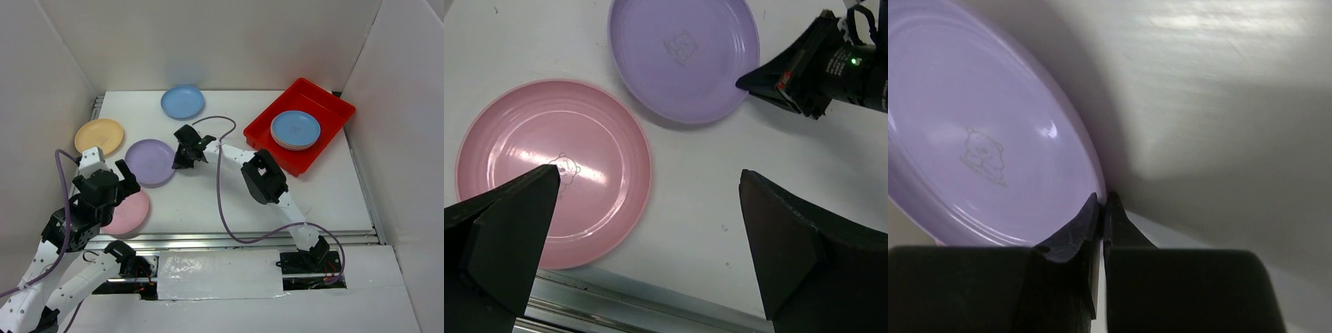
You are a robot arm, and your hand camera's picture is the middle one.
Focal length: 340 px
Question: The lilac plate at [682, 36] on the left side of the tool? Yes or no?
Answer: no

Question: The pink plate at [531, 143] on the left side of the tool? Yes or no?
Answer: yes

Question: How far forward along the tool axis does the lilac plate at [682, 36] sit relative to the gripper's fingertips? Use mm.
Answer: The lilac plate at [682, 36]: 294 millimetres.

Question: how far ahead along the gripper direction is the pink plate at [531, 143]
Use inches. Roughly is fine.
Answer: 6 inches.

